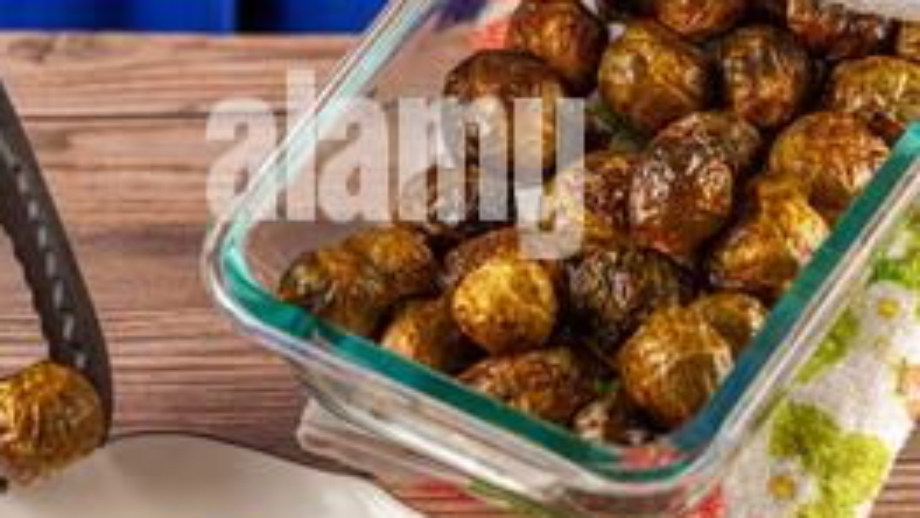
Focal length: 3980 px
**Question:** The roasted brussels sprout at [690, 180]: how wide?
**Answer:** Approx. 0.023 m

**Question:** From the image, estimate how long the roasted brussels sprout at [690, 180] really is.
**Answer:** Approx. 0.033 m

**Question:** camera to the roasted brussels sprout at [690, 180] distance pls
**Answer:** Approx. 0.850 m

